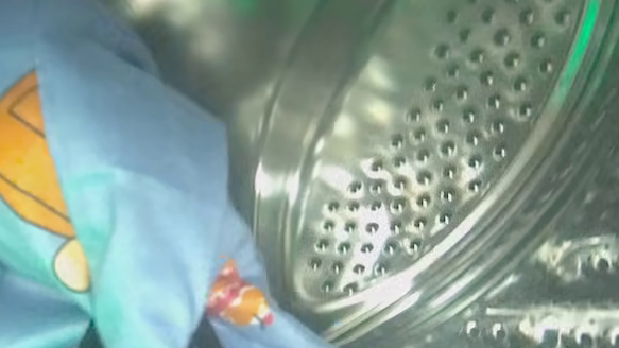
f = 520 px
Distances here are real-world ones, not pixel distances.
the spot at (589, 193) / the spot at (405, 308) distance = 4.9 inches.
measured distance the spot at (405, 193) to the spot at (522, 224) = 2.8 inches.
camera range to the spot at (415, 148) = 13.5 inches.
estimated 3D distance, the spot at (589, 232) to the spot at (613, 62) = 3.7 inches.
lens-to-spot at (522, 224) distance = 14.1 inches.
